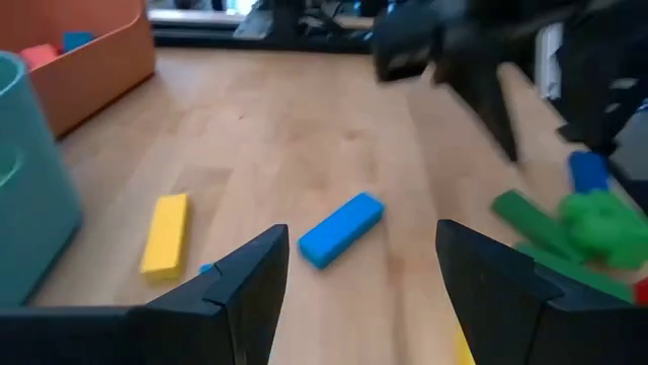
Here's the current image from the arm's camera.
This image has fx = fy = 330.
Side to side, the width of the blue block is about 2.8 centimeters.
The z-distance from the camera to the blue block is 25.0 centimeters.
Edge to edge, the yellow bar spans 2.9 centimeters.
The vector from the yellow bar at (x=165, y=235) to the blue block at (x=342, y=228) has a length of 13.1 centimeters.
